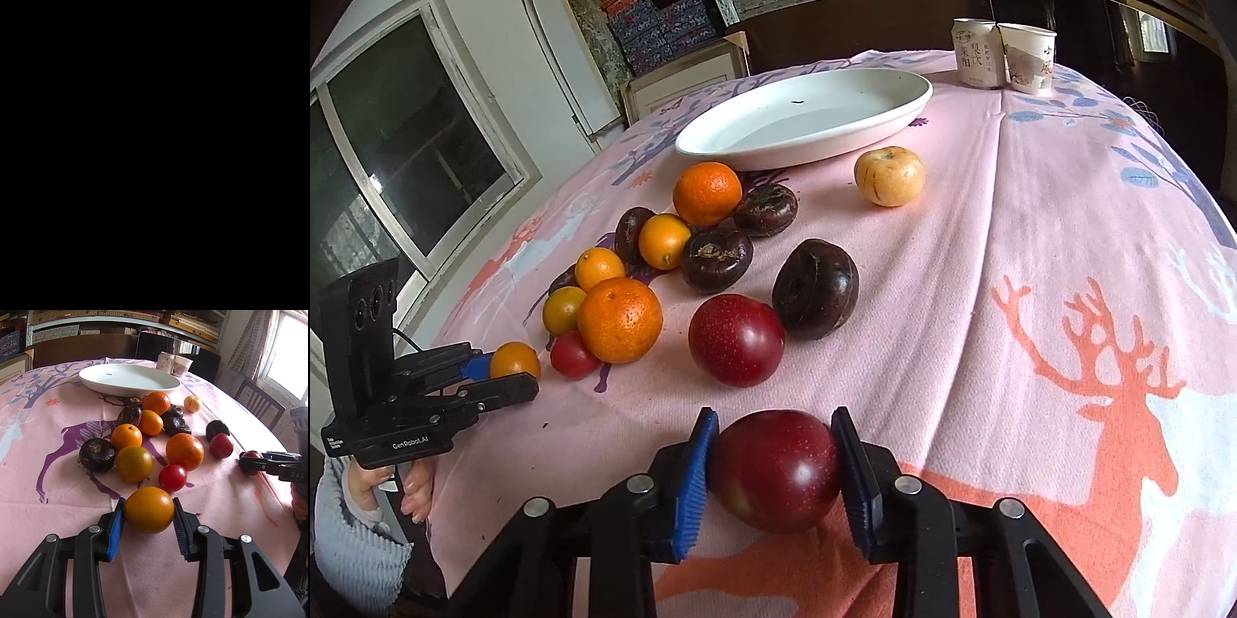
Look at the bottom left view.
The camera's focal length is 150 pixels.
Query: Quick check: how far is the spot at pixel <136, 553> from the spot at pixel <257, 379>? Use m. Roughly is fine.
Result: Just about 1.69 metres.
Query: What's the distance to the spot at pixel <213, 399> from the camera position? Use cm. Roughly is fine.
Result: The spot at pixel <213, 399> sits about 40 centimetres away.
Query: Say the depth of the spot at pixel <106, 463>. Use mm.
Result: I'd say 140 millimetres.
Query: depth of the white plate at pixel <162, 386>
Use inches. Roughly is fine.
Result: Approximately 14 inches.
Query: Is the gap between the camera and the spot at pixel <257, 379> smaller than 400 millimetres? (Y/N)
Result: N
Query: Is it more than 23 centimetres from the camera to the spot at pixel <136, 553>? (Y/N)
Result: N
